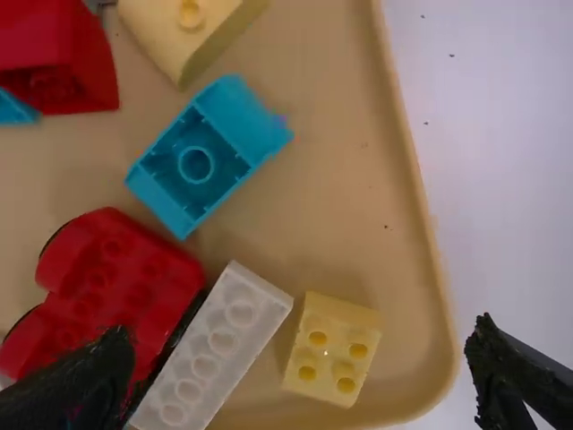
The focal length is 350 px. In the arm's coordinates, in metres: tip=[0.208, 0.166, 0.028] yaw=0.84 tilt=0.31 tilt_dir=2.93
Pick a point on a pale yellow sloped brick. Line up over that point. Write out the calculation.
Pale yellow sloped brick: pixel (201, 27)
Spot straight below the gripper: (317, 271)
Error right in the image ≈ -0.038 m
Error up in the image ≈ 0.093 m
Image right, in the arm's axes = (cos(yaw), sin(yaw)) = (cos(0.84), sin(0.84)) = (0.667, 0.745)
Image up, in the arm's axes = (-sin(yaw), cos(yaw)) = (-0.745, 0.667)
Move = error right × image right + error up × image up = -0.038 × (0.667, 0.745) + 0.093 × (-0.745, 0.667) = (-0.095, 0.034) m
New position = tip + move = (0.208, 0.166) + (-0.095, 0.034) = (0.113, 0.200) m
Distance to move = √((-0.095)² + 0.034²) = 0.101 m
Lined up before the move (within 0.02 m)? 0.101 ≥ 0.02, so no
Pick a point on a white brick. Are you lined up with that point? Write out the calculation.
White brick: pixel (210, 354)
Spot straight below the gripper: (317, 271)
Error right in the image ≈ -0.045 m
Error up in the image ≈ -0.035 m
Image right, in the arm's axes = (cos(yaw), sin(yaw)) = (cos(0.84), sin(0.84)) = (0.667, 0.745)
Image up, in the arm's axes = (-sin(yaw), cos(yaw)) = (-0.745, 0.667)
Move = error right × image right + error up × image up = -0.045 × (0.667, 0.745) + (-0.035) × (-0.745, 0.667) = (-0.004, -0.057) m
New position = tip + move = (0.208, 0.166) + (-0.004, -0.057) = (0.204, 0.109) m
Distance to move = √((-0.004)² + (-0.057)²) = 0.057 m
Lined up (within 0.02 m)? 0.057 ≥ 0.02, so no
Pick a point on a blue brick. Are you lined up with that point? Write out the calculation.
Blue brick: pixel (210, 152)
Spot straight below the gripper: (317, 271)
Error right in the image ≈ -0.037 m
Error up in the image ≈ 0.052 m
Image right, in the arm's axes = (cos(yaw), sin(yaw)) = (cos(0.84), sin(0.84)) = (0.667, 0.745)
Image up, in the arm's axes = (-sin(yaw), cos(yaw)) = (-0.745, 0.667)
Move = error right × image right + error up × image up = -0.037 × (0.667, 0.745) + 0.052 × (-0.745, 0.667) = (-0.063, 0.007) m
New position = tip + move = (0.208, 0.166) + (-0.063, 0.007) = (0.145, 0.173) m
Distance to move = √((-0.063)² + 0.007²) = 0.063 m
Lined up (within 0.02 m)? 0.063 ≥ 0.02, so no
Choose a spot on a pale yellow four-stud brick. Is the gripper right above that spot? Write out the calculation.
Pale yellow four-stud brick: pixel (333, 350)
Spot straight below the gripper: (317, 271)
Error right in the image ≈ 0.008 m
Error up in the image ≈ -0.028 m
Image right, in the arm's axes = (cos(yaw), sin(yaw)) = (cos(0.84), sin(0.84)) = (0.667, 0.745)
Image up, in the arm's axes = (-sin(yaw), cos(yaw)) = (-0.745, 0.667)
Move = error right × image right + error up × image up = 0.008 × (0.667, 0.745) + (-0.028) × (-0.745, 0.667) = (0.026, -0.013) m
New position = tip + move = (0.208, 0.166) + (0.026, -0.013) = (0.234, 0.153) m
Distance to move = √(0.026² + (-0.013)²) = 0.029 m
Lined up (within 0.02 m)? 0.029 ≥ 0.02, so no
